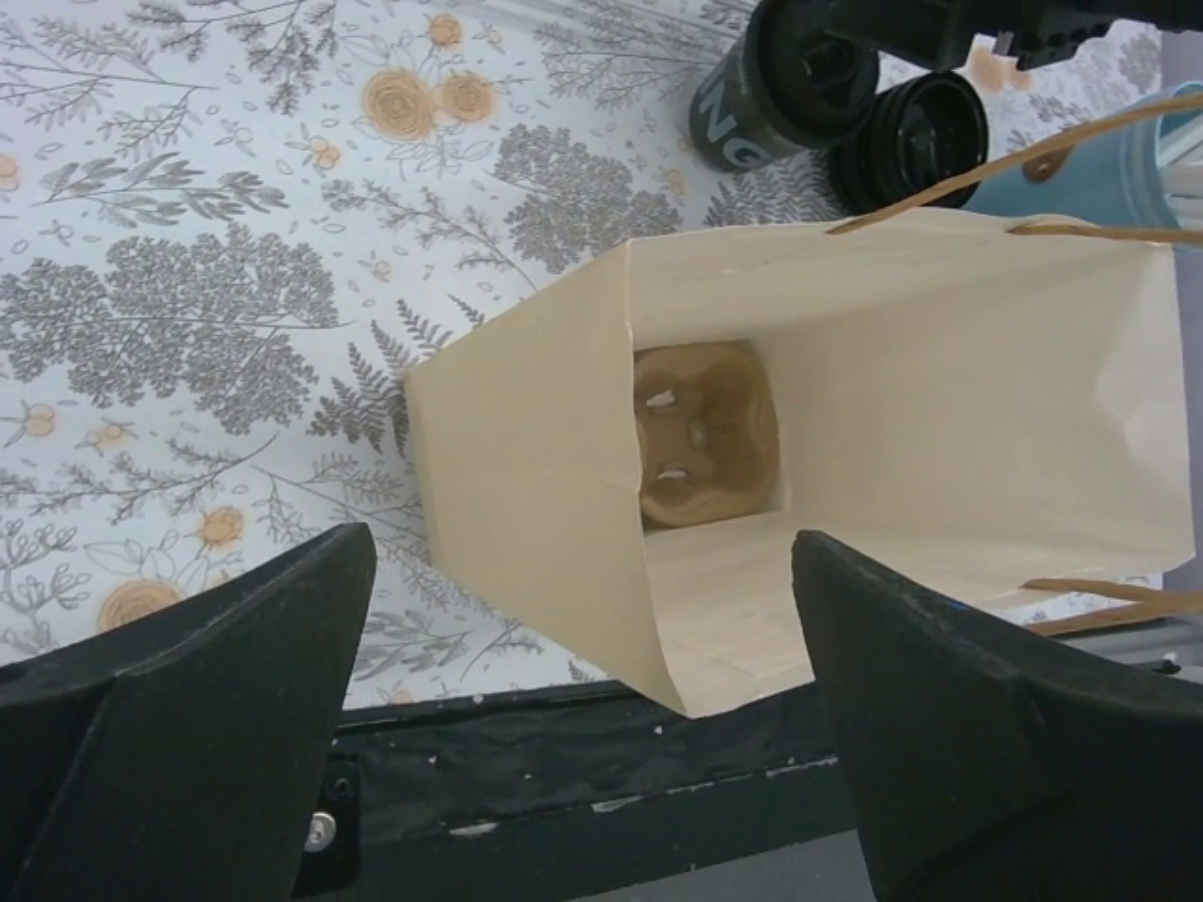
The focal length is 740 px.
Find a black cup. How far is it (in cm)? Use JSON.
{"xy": [792, 89], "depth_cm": 39.5}
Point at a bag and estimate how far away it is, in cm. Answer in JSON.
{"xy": [974, 374], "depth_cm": 31.7}
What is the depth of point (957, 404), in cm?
32.9
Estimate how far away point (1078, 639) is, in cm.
64.7
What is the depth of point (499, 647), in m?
0.433
